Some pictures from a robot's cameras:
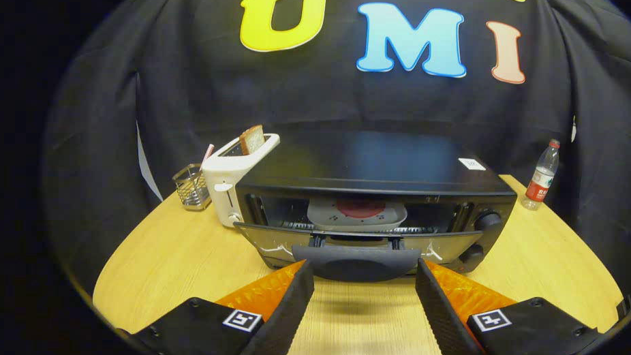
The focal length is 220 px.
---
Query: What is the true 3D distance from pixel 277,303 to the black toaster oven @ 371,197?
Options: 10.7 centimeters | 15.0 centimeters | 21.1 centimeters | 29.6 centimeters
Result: 15.0 centimeters
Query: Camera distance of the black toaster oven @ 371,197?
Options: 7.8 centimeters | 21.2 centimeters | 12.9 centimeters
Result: 21.2 centimeters
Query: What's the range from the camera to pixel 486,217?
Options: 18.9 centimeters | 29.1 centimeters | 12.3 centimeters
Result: 18.9 centimeters
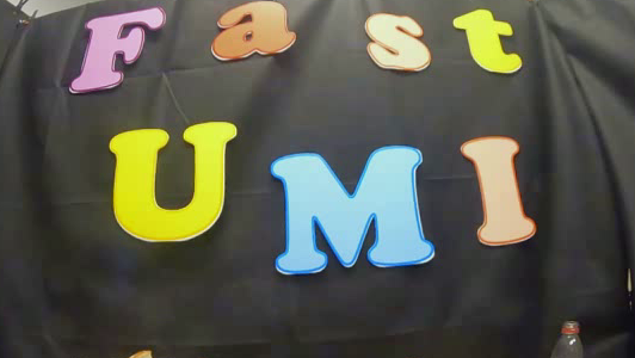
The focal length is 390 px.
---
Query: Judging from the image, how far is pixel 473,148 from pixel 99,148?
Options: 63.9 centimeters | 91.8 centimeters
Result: 91.8 centimeters
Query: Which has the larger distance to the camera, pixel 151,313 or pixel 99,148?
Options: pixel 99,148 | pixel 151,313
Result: pixel 99,148
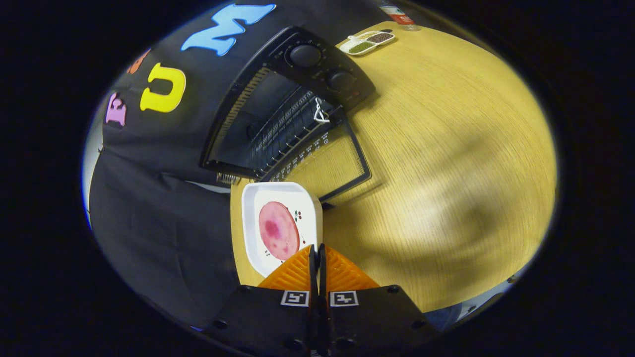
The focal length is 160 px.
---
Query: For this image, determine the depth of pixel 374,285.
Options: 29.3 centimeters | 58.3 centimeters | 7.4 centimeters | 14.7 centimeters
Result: 7.4 centimeters
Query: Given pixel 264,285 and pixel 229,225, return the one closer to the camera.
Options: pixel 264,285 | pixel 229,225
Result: pixel 264,285
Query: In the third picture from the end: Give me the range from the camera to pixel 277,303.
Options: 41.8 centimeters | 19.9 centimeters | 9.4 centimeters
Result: 9.4 centimeters
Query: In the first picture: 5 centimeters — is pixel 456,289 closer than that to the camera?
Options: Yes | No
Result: No
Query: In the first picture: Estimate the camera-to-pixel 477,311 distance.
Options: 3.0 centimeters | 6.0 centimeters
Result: 6.0 centimeters
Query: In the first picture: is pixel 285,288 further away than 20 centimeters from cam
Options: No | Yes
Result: No
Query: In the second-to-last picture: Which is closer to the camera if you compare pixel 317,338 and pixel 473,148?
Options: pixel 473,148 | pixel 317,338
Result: pixel 317,338
